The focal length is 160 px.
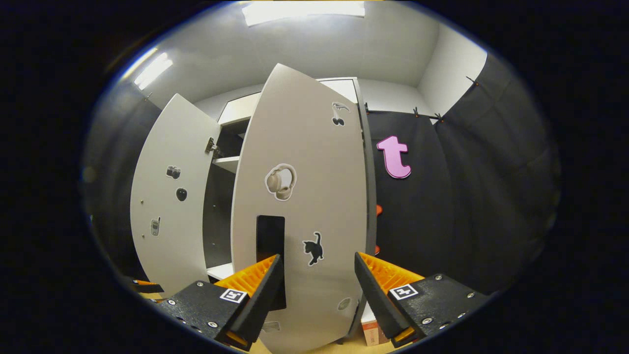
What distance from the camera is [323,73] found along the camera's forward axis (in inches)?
59.58

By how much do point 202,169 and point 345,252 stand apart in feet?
1.633

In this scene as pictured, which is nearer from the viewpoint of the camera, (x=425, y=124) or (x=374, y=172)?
(x=374, y=172)

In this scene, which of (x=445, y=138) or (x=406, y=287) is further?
(x=445, y=138)

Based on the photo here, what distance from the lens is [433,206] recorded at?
0.623 m

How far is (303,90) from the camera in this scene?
0.270 meters

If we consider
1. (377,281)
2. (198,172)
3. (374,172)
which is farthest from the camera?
(198,172)

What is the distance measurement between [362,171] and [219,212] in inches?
20.67

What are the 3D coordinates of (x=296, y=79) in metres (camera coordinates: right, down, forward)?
(-0.039, -0.241, 0.266)

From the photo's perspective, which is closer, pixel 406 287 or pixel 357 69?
pixel 406 287

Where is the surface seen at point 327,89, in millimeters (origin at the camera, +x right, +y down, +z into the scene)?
(29, -249, 317)

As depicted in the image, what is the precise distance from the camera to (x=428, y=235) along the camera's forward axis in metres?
0.584

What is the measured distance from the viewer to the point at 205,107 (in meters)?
1.784

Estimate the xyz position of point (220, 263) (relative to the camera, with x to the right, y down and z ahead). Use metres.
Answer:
(-0.377, 0.372, 0.459)

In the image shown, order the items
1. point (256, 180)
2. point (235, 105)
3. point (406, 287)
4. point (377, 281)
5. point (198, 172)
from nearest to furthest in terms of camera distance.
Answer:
point (406, 287) < point (377, 281) < point (256, 180) < point (198, 172) < point (235, 105)

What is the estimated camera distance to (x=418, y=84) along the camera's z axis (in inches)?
53.23

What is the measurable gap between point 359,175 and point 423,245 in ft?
2.079

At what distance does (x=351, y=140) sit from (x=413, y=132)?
2.476 ft

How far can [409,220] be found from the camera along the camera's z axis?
0.649m

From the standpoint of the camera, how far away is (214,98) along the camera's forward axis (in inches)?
71.42

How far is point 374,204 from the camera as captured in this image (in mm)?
297

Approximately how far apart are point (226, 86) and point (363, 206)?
8.509 feet

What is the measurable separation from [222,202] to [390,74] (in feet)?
7.203
